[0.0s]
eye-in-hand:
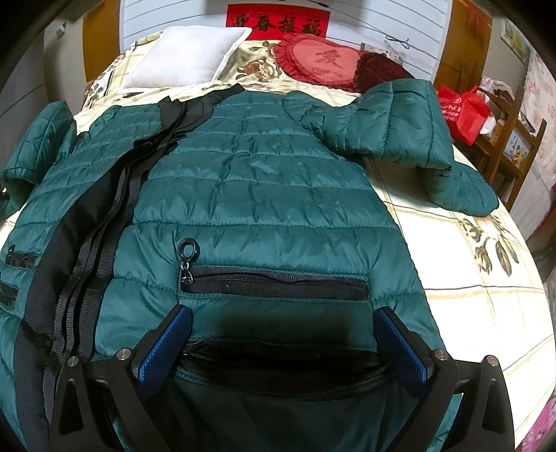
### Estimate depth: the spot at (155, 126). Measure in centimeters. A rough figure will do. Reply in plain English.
Looking through the camera, the spot at (155, 126) is about 22 cm away.

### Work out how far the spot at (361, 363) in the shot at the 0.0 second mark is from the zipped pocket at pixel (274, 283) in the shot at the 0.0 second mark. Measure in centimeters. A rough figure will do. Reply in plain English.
The vector from the spot at (361, 363) in the shot at the 0.0 second mark to the zipped pocket at pixel (274, 283) in the shot at the 0.0 second mark has a length of 6 cm.

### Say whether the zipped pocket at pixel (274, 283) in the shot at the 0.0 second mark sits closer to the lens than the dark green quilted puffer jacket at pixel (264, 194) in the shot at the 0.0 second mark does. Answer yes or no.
yes

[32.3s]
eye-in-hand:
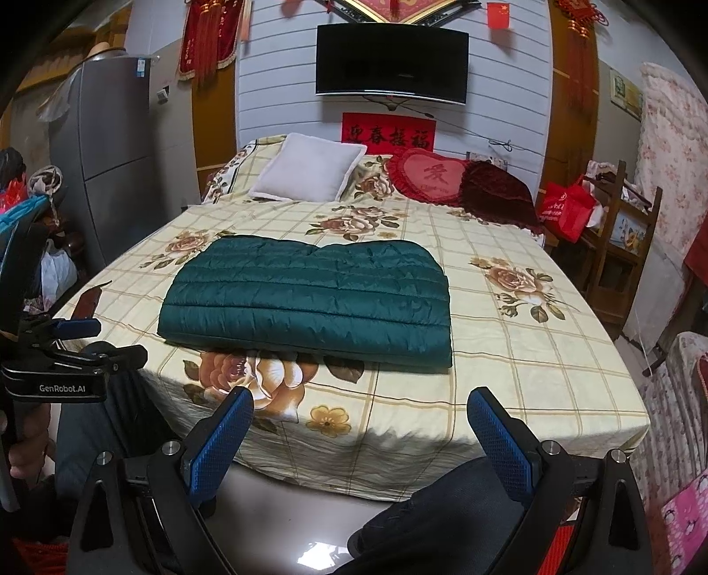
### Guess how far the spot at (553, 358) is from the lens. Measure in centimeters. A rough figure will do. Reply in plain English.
From where the picture was taken, the spot at (553, 358) is about 38 cm away.

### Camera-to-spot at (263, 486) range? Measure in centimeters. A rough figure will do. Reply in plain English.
Seen from the camera, the spot at (263, 486) lies at a depth of 58 cm.

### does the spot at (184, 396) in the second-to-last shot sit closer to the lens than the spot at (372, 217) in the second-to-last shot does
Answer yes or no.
yes

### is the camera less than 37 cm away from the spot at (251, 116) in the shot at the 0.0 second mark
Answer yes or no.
yes

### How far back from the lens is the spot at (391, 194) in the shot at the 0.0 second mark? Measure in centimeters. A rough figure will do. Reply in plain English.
The spot at (391, 194) in the shot at the 0.0 second mark is at a depth of 20 cm.

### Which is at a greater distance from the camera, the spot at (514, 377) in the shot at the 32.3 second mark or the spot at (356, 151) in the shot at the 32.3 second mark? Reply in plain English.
Comparing how far the spot at (514, 377) in the shot at the 32.3 second mark and the spot at (356, 151) in the shot at the 32.3 second mark are from the camera, the farther is the spot at (356, 151) in the shot at the 32.3 second mark.

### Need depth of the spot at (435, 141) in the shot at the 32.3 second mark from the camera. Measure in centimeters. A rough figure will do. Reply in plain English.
The camera depth at the spot at (435, 141) in the shot at the 32.3 second mark is 115 cm.

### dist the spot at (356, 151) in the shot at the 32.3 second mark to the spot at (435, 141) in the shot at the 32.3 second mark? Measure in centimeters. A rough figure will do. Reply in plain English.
The spot at (356, 151) in the shot at the 32.3 second mark and the spot at (435, 141) in the shot at the 32.3 second mark are 45 cm apart.

